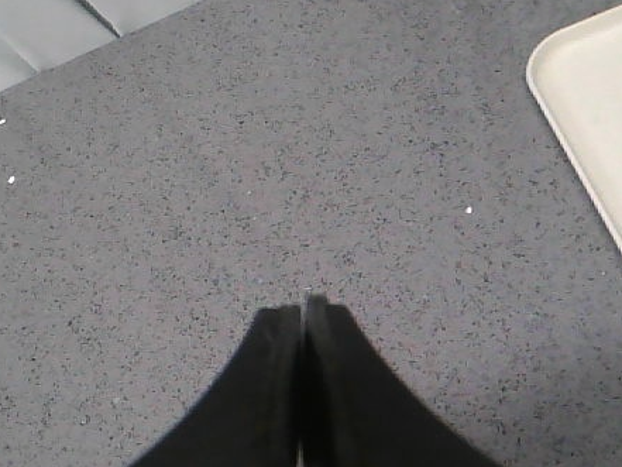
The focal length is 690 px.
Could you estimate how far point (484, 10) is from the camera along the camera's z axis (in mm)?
498

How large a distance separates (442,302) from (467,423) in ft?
0.23

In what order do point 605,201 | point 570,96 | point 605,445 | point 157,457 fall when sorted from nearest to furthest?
point 157,457 → point 605,445 → point 605,201 → point 570,96

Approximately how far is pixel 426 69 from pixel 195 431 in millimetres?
446

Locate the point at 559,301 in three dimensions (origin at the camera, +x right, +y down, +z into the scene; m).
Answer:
(0.136, 0.037, 0.386)

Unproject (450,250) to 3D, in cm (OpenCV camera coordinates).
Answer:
(8.5, 1.0, 42.3)

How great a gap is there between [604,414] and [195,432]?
1.065 ft

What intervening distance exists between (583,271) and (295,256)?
0.18 m

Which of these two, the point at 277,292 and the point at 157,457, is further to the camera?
the point at 277,292

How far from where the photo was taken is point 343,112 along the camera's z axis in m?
0.50

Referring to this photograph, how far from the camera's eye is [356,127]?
0.49 m

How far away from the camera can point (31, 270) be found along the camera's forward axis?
1.768 ft

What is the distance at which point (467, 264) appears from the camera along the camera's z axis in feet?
1.36

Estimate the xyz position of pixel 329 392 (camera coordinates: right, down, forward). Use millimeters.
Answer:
(2, 20, 90)

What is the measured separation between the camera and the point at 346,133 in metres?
0.49

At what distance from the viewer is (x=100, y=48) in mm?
636

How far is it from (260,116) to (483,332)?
0.24m

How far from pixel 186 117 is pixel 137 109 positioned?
5.4 centimetres

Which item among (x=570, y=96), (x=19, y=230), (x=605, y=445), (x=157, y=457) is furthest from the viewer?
(x=19, y=230)

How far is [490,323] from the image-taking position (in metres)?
0.39

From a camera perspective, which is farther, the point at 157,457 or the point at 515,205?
the point at 515,205

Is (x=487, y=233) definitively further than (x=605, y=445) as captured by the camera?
Yes

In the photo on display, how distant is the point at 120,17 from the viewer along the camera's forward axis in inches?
24.17
